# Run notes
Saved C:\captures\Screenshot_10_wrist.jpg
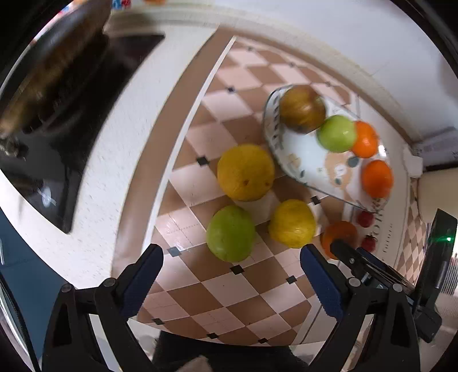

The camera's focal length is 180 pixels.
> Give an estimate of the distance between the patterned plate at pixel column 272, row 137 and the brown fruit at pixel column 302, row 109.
Somewhere around 5.5 cm.
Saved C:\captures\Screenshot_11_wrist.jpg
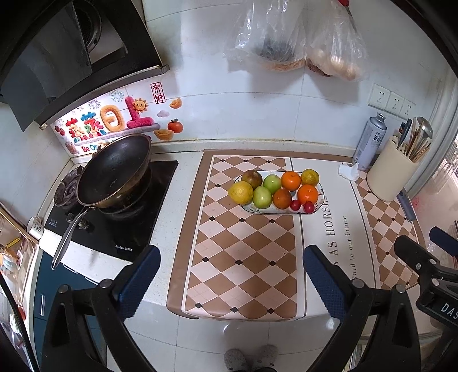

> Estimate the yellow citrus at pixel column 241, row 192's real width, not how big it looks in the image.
I'd estimate 6.5 cm.
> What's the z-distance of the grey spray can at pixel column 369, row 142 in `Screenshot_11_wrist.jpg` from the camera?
Roughly 46.8 cm from the viewpoint.
